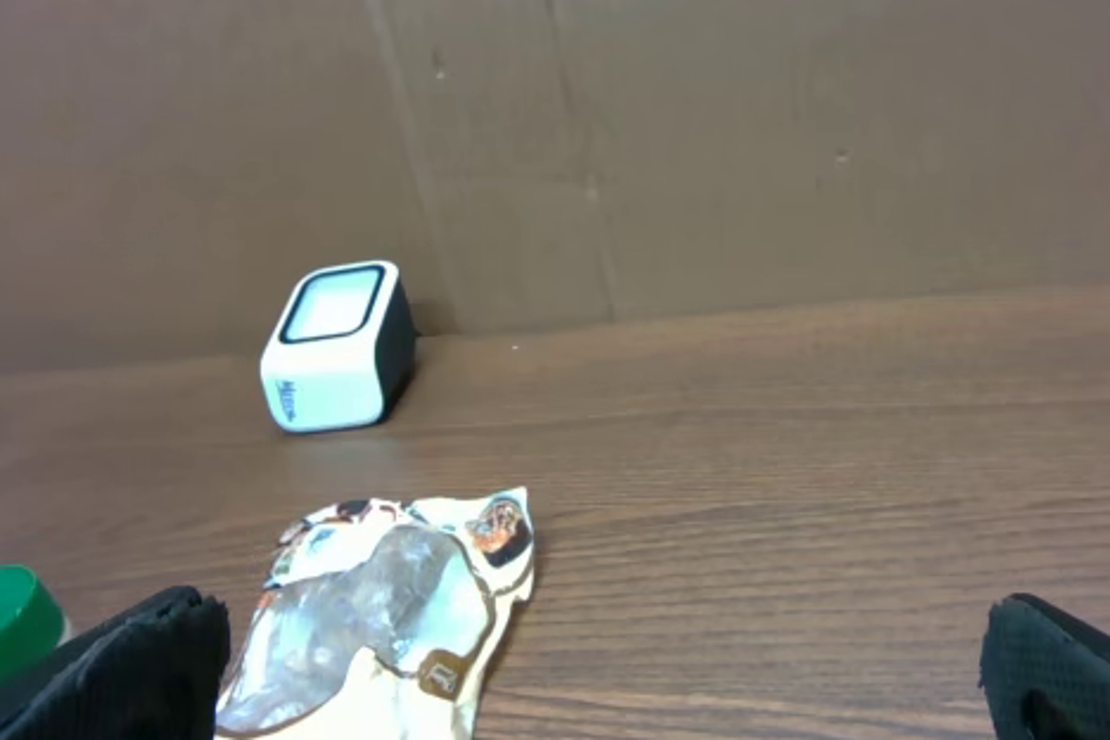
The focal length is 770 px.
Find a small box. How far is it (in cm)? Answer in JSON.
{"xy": [337, 354], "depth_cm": 54.6}
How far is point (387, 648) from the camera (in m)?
0.32
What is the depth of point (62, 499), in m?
0.55
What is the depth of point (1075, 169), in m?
0.54
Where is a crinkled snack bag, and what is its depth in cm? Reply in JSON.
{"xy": [397, 587], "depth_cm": 35.1}
